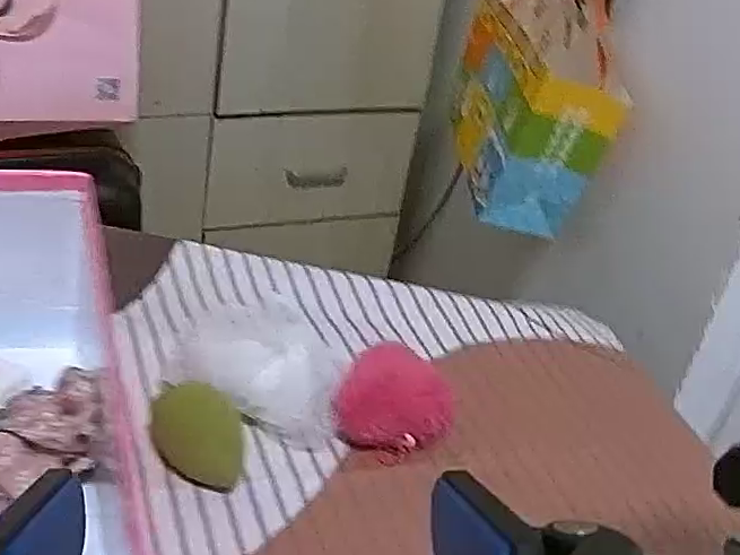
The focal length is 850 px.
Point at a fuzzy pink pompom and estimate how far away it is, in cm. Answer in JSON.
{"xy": [393, 398], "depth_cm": 42.1}
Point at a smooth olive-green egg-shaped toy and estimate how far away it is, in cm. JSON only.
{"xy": [200, 435], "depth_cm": 38.9}
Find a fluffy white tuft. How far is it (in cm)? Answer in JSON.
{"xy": [264, 367], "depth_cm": 41.8}
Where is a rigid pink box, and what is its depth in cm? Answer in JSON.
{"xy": [127, 484], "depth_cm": 25.3}
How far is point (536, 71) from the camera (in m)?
0.827
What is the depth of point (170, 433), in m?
0.391
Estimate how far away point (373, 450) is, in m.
0.434
